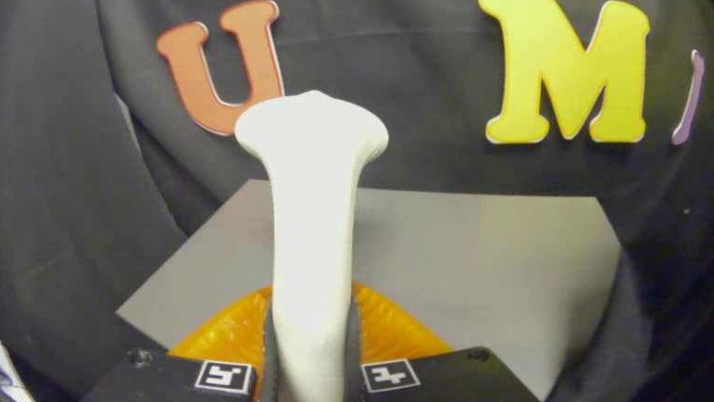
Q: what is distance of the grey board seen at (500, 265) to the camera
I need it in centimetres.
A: 23.9 cm.
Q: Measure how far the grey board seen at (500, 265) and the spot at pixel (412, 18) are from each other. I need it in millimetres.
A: 397 mm.
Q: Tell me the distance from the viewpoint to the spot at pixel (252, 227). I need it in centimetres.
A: 31.2 cm.
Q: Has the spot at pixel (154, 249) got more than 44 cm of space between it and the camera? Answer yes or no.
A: Yes.
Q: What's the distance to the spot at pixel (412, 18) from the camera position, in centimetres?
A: 36.4 cm.
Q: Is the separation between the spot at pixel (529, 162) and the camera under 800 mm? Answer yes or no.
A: Yes.
